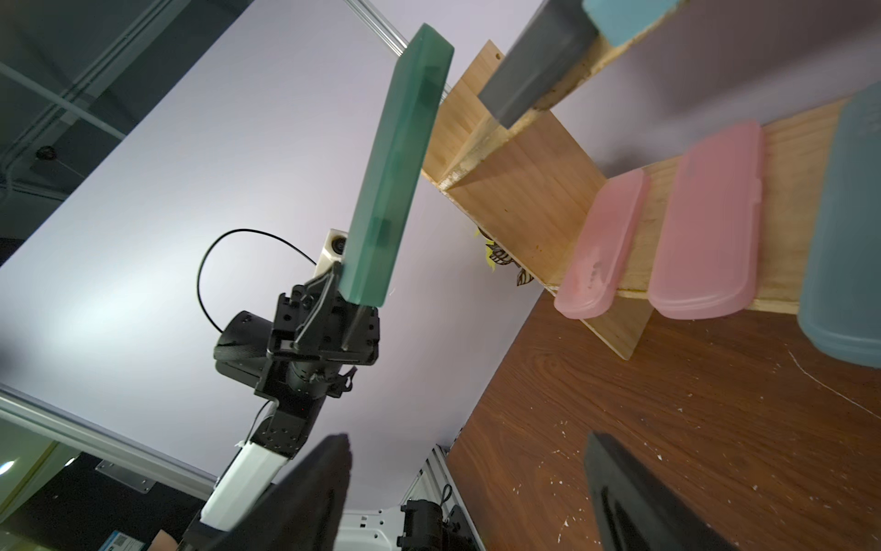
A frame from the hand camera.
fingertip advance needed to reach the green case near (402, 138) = 6.6 in
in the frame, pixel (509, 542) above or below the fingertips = below
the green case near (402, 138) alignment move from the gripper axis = 1.5 in left / 2.9 in up
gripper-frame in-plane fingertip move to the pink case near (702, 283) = 7.7 in right / 1.0 in down
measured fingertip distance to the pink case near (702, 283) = 9.9 in
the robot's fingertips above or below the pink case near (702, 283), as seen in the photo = below
